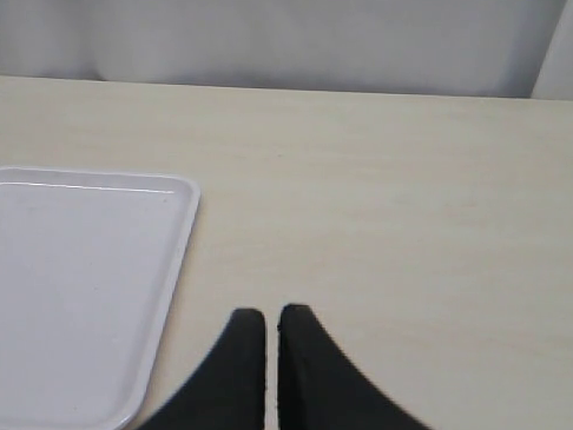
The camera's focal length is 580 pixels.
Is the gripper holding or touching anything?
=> Nothing that can be seen
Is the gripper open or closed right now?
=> The gripper looks closed or nearly closed, with only a thin gap between its fingers.
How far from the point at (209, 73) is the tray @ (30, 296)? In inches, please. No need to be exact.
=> 16 in
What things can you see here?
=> A pale tray, a light wooden-looking table, black gripper fingers and a grey background
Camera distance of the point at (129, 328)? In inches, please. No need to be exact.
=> 15 in
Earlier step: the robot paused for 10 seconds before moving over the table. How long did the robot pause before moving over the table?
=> It paused for 10 seconds.
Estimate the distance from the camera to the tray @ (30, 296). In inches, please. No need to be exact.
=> 15 in
